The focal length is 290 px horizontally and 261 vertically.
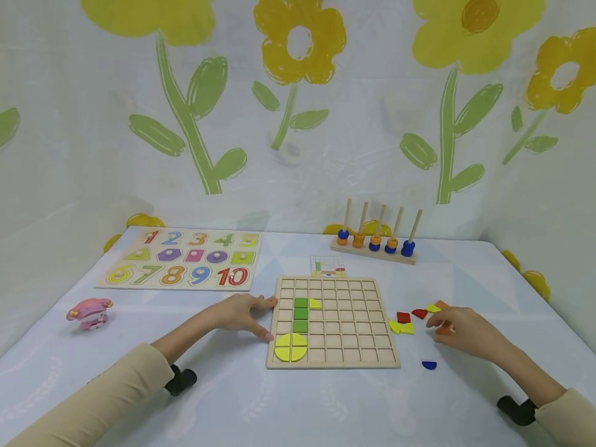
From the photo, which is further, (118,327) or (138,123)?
(138,123)

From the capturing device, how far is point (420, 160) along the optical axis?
0.706m

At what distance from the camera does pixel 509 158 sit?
2.327ft

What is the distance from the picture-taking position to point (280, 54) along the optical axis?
598 mm

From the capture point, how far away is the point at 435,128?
2.183ft

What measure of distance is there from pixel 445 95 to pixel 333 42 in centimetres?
28.4

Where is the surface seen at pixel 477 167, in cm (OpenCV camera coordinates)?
(46.7, -16.0, 71.2)

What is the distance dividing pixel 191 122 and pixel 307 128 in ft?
0.835

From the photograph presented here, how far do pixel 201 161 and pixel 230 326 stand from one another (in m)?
0.444

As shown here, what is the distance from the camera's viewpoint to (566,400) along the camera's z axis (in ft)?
1.062

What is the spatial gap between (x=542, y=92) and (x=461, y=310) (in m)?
0.609

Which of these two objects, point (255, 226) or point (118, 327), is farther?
point (255, 226)

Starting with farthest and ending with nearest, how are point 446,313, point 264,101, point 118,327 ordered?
point 264,101 → point 118,327 → point 446,313

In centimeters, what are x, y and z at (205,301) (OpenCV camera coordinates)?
(-18.0, 17.2, 59.8)

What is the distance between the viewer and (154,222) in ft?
2.662

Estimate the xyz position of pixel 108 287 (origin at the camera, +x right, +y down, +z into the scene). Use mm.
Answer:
(-366, 139, 612)

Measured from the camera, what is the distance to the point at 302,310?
22.28 inches

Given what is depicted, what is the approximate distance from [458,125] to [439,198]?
0.694ft

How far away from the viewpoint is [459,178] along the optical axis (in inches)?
28.58

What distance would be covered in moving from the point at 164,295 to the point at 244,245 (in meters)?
0.211

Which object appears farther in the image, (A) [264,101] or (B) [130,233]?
(B) [130,233]

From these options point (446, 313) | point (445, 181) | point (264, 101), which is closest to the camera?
point (446, 313)

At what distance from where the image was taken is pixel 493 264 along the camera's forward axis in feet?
2.276
